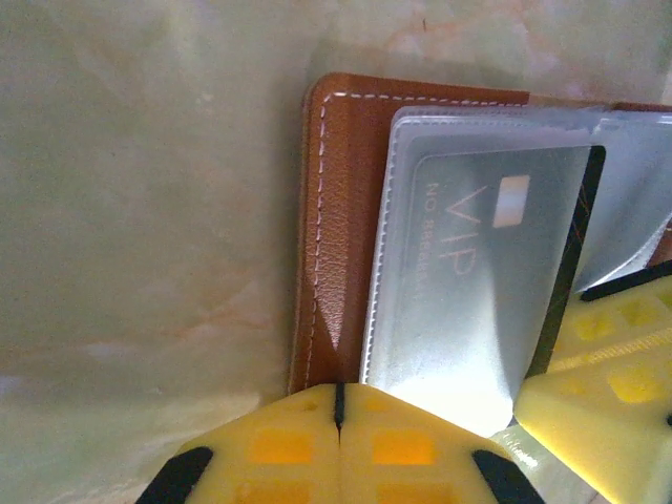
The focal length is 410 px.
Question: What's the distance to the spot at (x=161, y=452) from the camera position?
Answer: 7.7 centimetres.

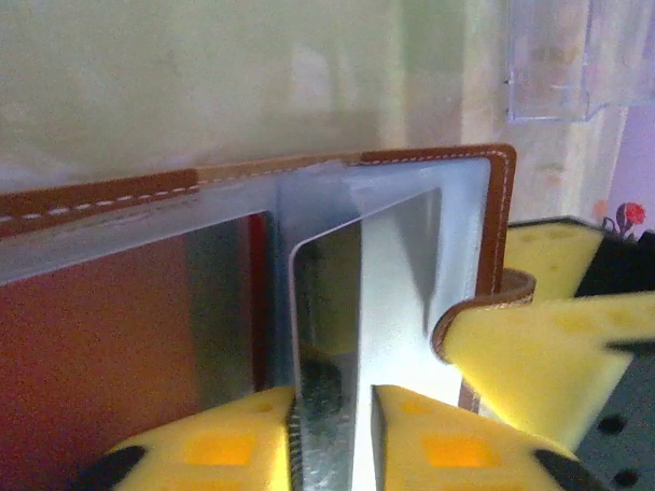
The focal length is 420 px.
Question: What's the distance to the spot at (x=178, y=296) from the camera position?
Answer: 7.7 centimetres.

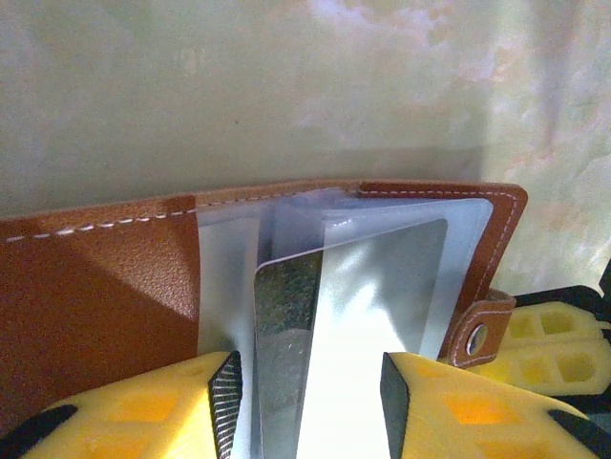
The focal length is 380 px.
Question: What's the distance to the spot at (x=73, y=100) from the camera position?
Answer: 6.1 centimetres.

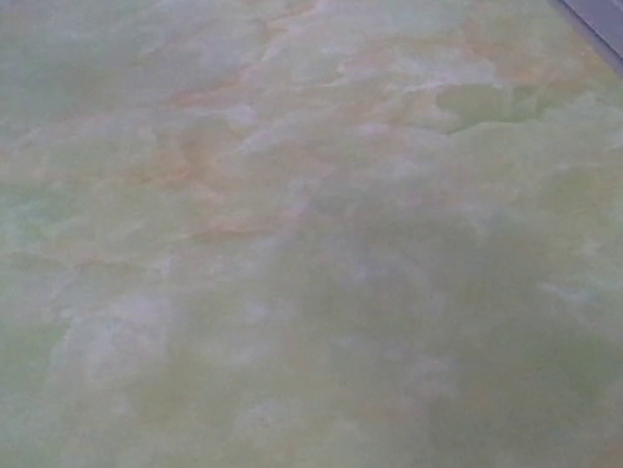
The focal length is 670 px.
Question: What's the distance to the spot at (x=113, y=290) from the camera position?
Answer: 20.8 centimetres.

